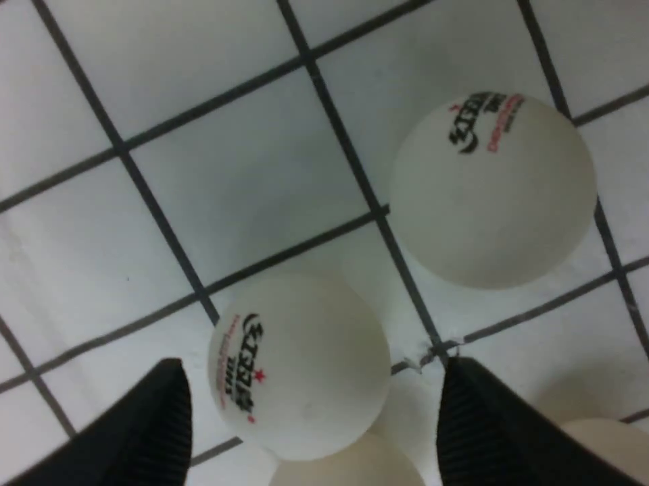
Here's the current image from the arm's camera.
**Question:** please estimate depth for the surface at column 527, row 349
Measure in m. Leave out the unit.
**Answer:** 0.156

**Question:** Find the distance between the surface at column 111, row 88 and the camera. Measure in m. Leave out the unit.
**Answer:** 0.137

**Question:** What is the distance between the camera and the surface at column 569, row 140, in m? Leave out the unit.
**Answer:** 0.114

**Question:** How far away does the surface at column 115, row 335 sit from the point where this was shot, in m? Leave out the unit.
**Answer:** 0.150

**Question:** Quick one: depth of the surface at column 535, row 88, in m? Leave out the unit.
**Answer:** 0.140

